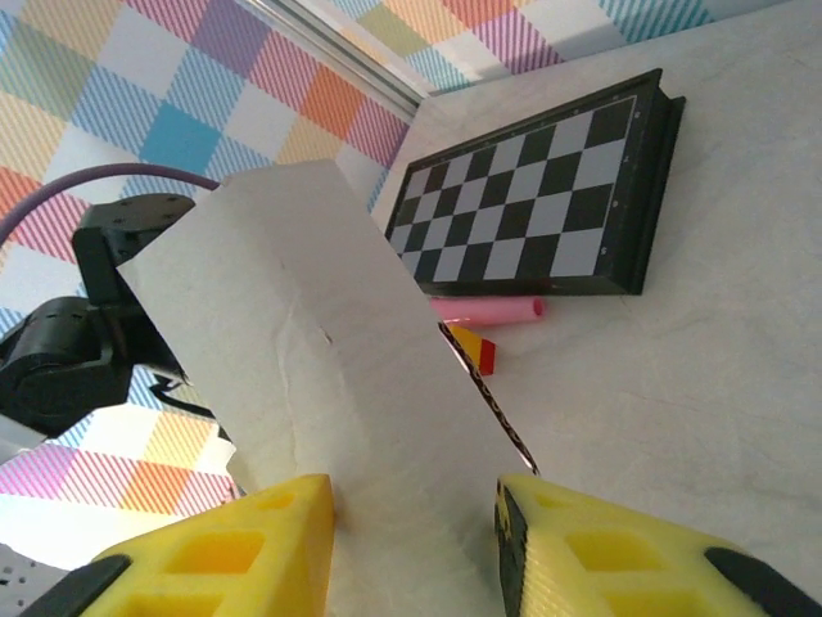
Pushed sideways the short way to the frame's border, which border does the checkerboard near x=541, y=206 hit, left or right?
Right
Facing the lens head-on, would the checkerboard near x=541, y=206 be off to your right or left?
Left
